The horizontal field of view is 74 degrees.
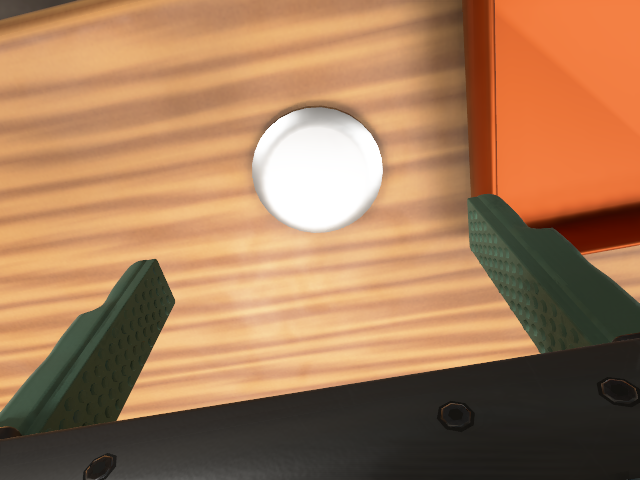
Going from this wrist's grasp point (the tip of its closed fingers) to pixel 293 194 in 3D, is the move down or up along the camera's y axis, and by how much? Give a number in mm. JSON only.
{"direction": "up", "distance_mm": 28}

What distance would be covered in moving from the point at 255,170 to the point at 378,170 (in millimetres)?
62

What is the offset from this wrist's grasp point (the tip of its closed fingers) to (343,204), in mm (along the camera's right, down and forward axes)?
(15, -23, 67)

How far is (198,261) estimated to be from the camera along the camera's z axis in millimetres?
243

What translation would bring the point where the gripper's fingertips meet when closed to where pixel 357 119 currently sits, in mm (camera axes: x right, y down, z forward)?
(21, -63, 53)

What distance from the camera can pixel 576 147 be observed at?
0.211 m

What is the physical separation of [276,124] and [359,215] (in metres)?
0.063

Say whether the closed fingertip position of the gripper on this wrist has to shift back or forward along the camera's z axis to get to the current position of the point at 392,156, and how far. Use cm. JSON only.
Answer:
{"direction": "forward", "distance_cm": 6.3}

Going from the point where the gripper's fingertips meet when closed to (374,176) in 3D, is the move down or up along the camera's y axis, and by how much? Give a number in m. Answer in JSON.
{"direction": "up", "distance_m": 0.036}

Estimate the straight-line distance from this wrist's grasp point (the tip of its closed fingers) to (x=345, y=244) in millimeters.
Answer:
88

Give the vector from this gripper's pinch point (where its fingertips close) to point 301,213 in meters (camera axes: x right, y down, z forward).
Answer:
(-0.007, -0.018, 0.069)

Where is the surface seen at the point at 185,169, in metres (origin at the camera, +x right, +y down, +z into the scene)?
(-0.069, -0.036, 0.218)

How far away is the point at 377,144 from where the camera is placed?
0.212m

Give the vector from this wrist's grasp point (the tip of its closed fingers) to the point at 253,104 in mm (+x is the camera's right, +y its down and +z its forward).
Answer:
(-29, -69, 50)

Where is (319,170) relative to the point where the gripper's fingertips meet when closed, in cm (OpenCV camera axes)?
(0.2, -3.9, 5.9)

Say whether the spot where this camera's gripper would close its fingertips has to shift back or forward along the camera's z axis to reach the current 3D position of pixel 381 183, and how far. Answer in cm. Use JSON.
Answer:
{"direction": "forward", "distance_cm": 6.9}

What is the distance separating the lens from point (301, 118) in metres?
0.200

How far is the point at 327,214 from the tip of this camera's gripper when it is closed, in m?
0.072

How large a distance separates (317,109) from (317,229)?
0.062 metres

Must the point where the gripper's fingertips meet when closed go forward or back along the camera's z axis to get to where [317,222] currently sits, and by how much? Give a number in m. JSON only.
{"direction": "forward", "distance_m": 0.072}
